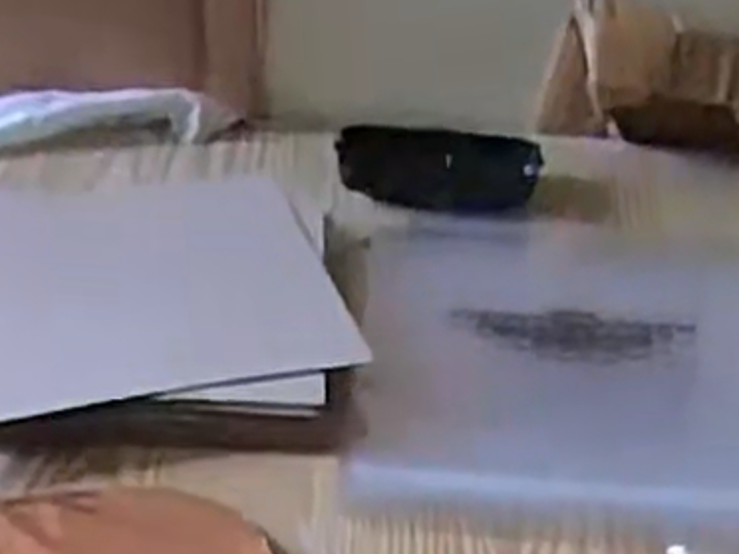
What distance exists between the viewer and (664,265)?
0.724 m

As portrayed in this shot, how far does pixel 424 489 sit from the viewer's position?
57.5 centimetres

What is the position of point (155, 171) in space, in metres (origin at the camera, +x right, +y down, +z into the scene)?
(-0.121, -0.060, 0.792)

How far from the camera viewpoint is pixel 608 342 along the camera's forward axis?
671mm

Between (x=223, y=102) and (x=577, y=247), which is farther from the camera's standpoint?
(x=223, y=102)

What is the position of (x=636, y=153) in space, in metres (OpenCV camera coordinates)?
(0.156, -0.072, 0.818)

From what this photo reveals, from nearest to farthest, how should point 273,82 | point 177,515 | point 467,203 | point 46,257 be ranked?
point 177,515, point 46,257, point 467,203, point 273,82

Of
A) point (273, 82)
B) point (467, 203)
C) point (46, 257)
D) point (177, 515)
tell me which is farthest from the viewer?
point (273, 82)

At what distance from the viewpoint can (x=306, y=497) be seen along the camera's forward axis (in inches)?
22.14

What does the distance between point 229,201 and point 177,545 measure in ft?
0.770

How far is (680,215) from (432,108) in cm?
16.1

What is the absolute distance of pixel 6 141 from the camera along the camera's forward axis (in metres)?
0.796

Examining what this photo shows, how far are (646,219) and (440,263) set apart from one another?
0.123m

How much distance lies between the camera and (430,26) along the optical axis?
0.813m

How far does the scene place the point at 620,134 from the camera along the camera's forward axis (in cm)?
83.0

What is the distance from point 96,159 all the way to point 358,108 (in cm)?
15.5

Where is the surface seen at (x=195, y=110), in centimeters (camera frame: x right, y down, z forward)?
(-10.4, -9.9, 83.0)

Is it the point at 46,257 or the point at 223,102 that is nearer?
the point at 46,257

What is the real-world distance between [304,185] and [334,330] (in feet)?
0.517

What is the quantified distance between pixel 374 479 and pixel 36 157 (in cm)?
32.5

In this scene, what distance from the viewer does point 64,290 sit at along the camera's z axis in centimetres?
66.2

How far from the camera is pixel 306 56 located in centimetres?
82.2
